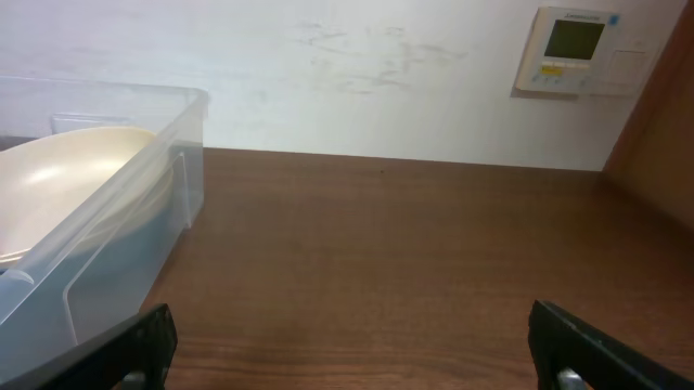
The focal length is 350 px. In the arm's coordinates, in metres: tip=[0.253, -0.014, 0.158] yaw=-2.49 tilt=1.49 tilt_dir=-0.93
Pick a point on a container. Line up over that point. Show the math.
Container: pixel (76, 285)
Going straight down, the gripper lands: below the image
Gap right in the image ≈ -0.144 m
Gap up in the image ≈ 0.078 m
Image right, in the arm's axes = (cos(yaw), sin(yaw)) = (cos(-2.49), sin(-2.49)) = (-0.795, -0.606)
Image up, in the arm's axes = (-sin(yaw), cos(yaw)) = (0.606, -0.795)
Move = gap right × image right + gap up × image up = -0.144 × (-0.795, -0.606) + 0.078 × (0.606, -0.795) = (0.162, 0.025) m
Goal = tip + move = (0.253, -0.014) + (0.162, 0.025) = (0.415, 0.011) m
Distance to move = √(0.162² + 0.025²) = 0.164 m
Already lined up (within 0.02 m)? 0.164 ≥ 0.02, so no
